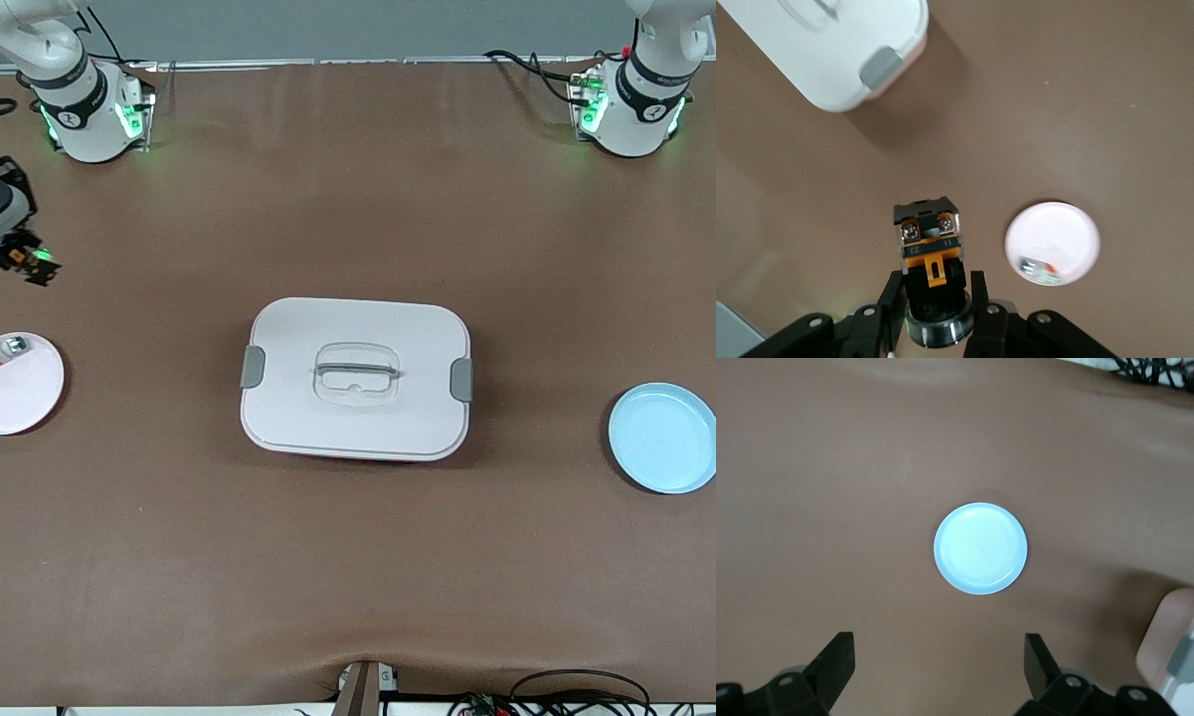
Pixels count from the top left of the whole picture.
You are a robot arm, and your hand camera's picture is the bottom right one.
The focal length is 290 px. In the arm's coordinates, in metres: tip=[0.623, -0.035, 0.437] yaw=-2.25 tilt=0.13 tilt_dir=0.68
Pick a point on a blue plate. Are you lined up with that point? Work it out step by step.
Blue plate: at (980, 548)
Going straight down, the gripper lands at: (978, 557)
Offset right in the image ≈ 0.004 m
Offset up in the image ≈ 0.017 m
Image right, in the arm's axes = (cos(yaw), sin(yaw)) = (cos(-2.25), sin(-2.25)) = (-0.628, -0.778)
Image up, in the arm's axes = (-sin(yaw), cos(yaw)) = (0.778, -0.628)
Move = offset right × image right + offset up × image up = 0.004 × (-0.628, -0.778) + 0.017 × (0.778, -0.628) = (0.011, -0.014) m
Goal = tip + move = (0.623, -0.035) + (0.011, -0.014) = (0.634, -0.049) m
Distance to move = √(0.011² + (-0.014)²) = 0.018 m
Lined up (within 0.02 m)? 0.018 < 0.02, so yes
